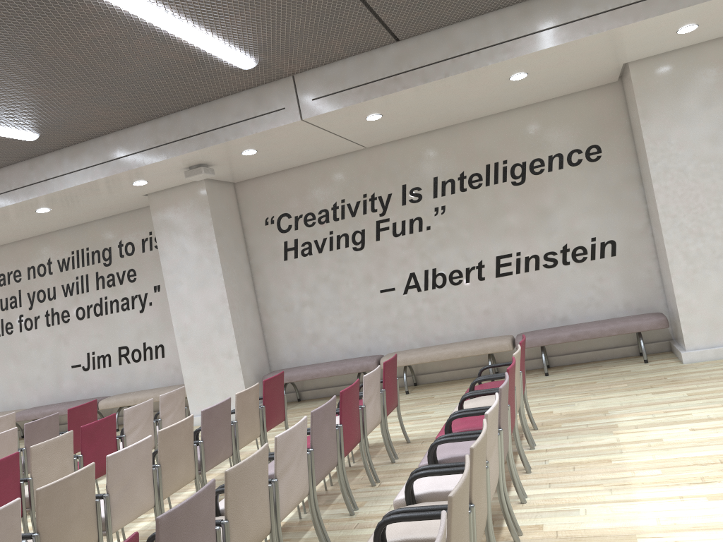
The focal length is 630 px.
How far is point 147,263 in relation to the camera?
10.4 m

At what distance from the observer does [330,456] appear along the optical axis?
172 inches

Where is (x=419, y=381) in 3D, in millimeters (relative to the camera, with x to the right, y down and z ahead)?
(828, 1581, 9005)

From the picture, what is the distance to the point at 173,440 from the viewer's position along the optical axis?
4658 millimetres

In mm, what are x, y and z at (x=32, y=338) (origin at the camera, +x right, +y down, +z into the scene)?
(-5931, 1204, 11275)

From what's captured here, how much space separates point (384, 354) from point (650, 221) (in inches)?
158

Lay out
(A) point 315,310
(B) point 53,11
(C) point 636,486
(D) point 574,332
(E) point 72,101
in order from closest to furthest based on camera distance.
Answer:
(C) point 636,486
(B) point 53,11
(E) point 72,101
(D) point 574,332
(A) point 315,310

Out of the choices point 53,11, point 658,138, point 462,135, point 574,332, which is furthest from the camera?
point 462,135

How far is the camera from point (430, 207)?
8.87 meters

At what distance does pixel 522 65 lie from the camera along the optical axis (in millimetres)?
6422

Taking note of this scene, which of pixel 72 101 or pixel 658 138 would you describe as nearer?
pixel 72 101

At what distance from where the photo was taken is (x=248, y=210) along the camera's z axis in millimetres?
9773

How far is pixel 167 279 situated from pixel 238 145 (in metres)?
2.87

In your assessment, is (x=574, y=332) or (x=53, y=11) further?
(x=574, y=332)

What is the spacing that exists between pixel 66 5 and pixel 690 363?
7.04 metres

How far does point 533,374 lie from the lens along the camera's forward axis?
818cm

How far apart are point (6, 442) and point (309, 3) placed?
5.01 meters

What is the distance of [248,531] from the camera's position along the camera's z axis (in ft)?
10.7

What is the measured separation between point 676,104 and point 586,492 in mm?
4898

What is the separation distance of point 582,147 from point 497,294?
2245mm

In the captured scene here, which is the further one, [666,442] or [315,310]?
[315,310]

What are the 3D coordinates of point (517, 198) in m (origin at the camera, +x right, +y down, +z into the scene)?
(2.12, -0.99, 8.49)

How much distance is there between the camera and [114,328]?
421 inches
